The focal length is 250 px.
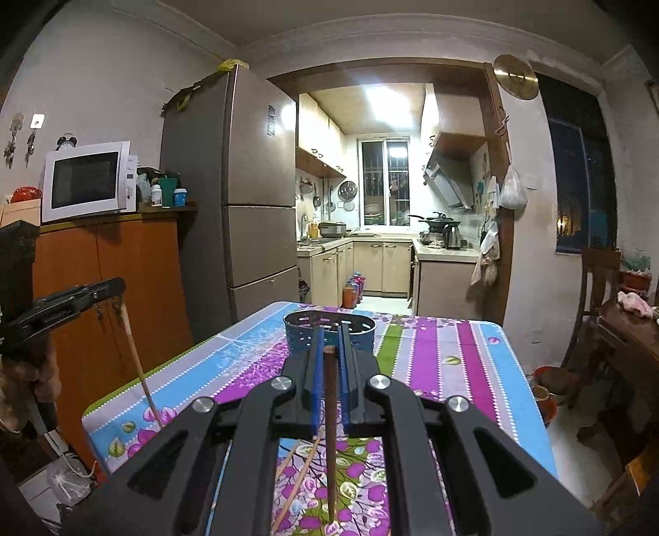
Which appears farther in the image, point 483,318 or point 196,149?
point 483,318

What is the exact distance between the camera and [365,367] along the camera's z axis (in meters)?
0.091

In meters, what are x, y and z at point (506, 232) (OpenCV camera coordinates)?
(1.067, -0.247, 1.253)

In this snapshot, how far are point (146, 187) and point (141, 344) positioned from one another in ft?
2.143

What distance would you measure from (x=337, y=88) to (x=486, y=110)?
146.3 centimetres

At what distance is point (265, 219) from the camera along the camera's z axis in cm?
119.9

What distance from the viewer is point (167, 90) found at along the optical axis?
3.308 feet

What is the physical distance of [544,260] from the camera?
1.172 meters

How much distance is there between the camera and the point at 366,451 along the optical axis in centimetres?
28.9

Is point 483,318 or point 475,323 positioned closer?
point 475,323

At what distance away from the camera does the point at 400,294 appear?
3.266m

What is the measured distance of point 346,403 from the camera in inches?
2.97

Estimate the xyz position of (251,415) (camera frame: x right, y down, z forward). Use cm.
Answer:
(-2.3, 4.1, 6.2)

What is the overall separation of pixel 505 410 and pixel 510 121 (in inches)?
63.65

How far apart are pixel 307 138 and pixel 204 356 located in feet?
7.064

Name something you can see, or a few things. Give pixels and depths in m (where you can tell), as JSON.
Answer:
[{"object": "fridge", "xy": [239, 205], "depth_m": 1.017}, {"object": "dark brown chopstick", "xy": [331, 433]}, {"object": "orange cabinet", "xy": [147, 264], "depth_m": 0.834}]

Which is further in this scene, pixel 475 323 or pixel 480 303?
pixel 480 303

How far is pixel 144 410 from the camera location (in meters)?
0.320
